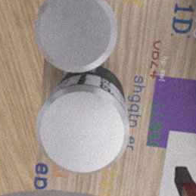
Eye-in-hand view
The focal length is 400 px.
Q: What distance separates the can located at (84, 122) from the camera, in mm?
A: Maybe 274 mm.
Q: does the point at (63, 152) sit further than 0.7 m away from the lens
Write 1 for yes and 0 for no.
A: 0
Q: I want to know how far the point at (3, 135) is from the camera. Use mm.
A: Depth: 1245 mm.
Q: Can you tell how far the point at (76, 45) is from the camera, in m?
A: Its depth is about 0.251 m.
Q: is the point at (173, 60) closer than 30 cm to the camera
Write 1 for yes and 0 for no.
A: 0
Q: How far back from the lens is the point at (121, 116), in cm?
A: I'd estimate 27.2 cm.
